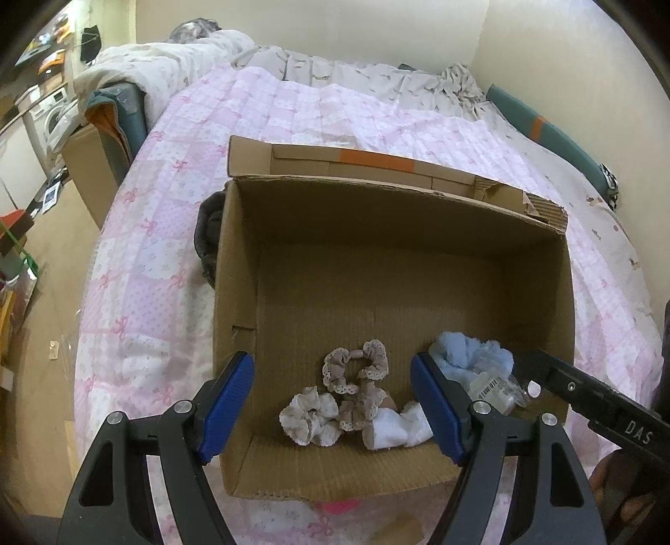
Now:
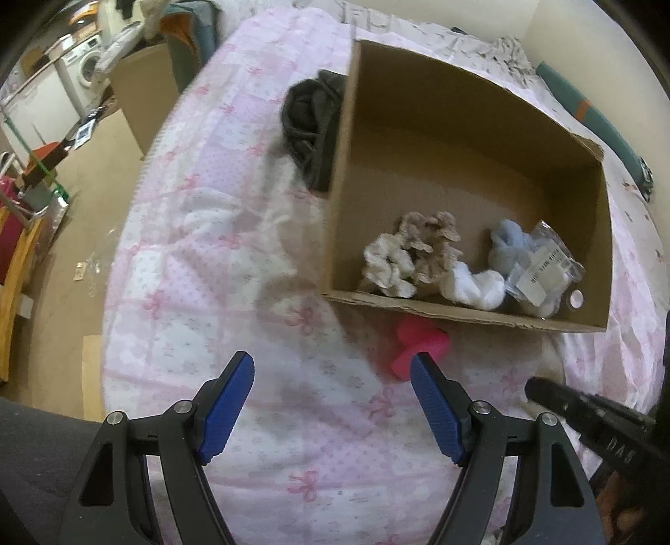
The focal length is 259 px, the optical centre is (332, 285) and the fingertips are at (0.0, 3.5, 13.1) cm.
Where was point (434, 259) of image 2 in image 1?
[357, 403]
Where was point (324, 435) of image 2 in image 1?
out of view
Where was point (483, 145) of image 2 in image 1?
[418, 244]
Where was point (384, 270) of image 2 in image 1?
[301, 428]
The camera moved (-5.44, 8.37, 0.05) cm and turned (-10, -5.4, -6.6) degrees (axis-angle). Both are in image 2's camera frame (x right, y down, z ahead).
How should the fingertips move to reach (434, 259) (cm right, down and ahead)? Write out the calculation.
Same point in image 1: (357, 403)
Lens distortion: too large to triangulate
Estimated depth ~ 20.2 cm
Right of the camera ~ 8.4 cm
Down from the camera ~ -2.1 cm
From the fingertips = (right, down, depth) - fingertips = (8.4, -2.1, 20.2) - (0.0, 3.5, 13.1) = (8.4, -5.6, 7.1) cm
Between the fingers? no
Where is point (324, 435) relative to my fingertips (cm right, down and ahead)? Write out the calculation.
Same point in image 1: out of view, so can't triangulate
Estimated depth ~ 16.3 cm
Right of the camera ~ -0.6 cm
Down from the camera ~ 10.7 cm
From the fingertips = (right, down, depth) - fingertips = (-0.6, 10.7, 16.3) - (0.0, 3.5, 13.1) = (-0.6, 7.2, 3.2) cm
Between the fingers? no
